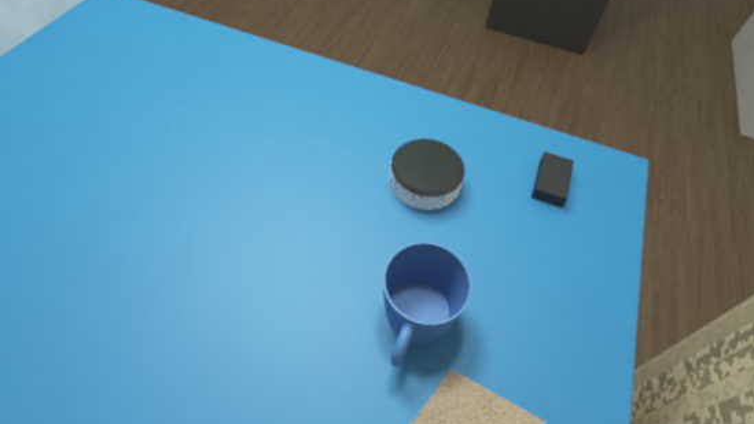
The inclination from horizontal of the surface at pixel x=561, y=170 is 0°.
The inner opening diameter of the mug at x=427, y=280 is 7.4cm.
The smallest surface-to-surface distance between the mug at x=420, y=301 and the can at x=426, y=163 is 8.2cm.
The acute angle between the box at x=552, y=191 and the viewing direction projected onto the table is 17°.
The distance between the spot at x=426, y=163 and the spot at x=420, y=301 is 15.4cm.
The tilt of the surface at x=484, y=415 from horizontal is 30°.
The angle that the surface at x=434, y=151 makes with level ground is 0°.
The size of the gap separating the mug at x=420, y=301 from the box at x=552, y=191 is 16.3cm.
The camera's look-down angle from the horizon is 57°.
